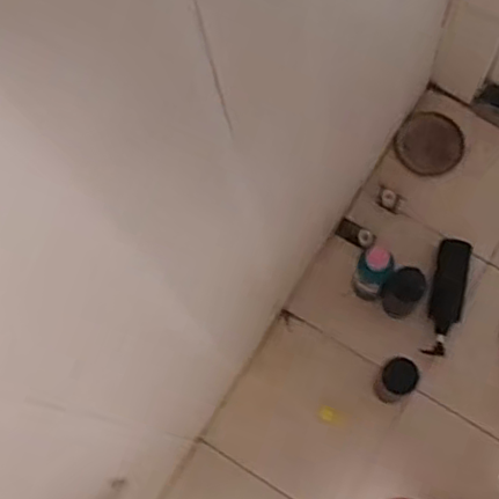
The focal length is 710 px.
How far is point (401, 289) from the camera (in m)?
1.276
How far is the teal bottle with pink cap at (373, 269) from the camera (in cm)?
129.9
